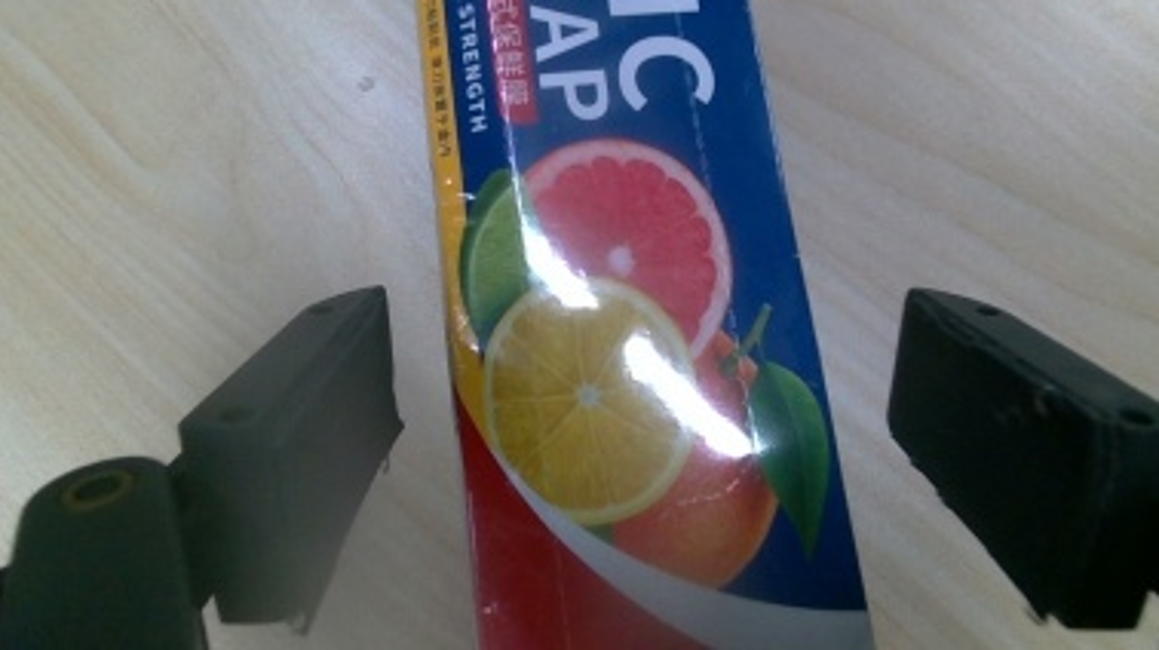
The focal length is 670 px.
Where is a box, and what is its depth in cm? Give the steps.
Location: (660, 535)
Edges: (448, 299), (799, 264)
Span in the image = √((799 − 448)² + (299 − 264)²) = 353 px
Physical span ≈ 4.8 cm
Depth = focal length × physical span / span in the image = 670 × 4.8 / 353 = 9.1 cm
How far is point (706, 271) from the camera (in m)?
0.090
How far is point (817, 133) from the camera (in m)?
0.148
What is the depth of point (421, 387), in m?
0.139
